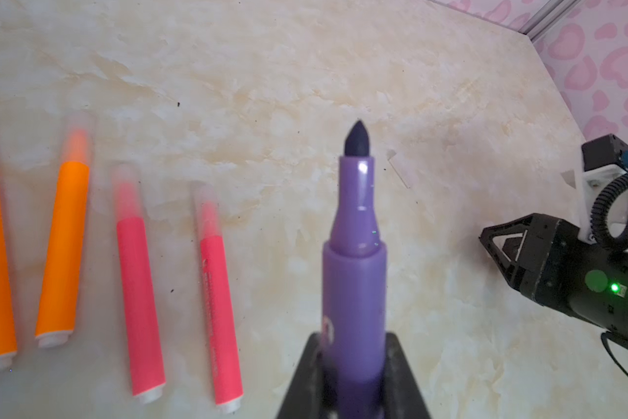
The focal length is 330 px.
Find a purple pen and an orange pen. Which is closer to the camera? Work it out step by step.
Purple pen: at (354, 248), depth ≈ 6.9 cm
Orange pen: at (66, 232), depth ≈ 19.0 cm
Compare the depths: 6.9 < 19.0
Closer: purple pen
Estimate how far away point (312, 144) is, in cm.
31.7
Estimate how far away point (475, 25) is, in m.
0.61
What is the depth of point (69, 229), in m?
0.19
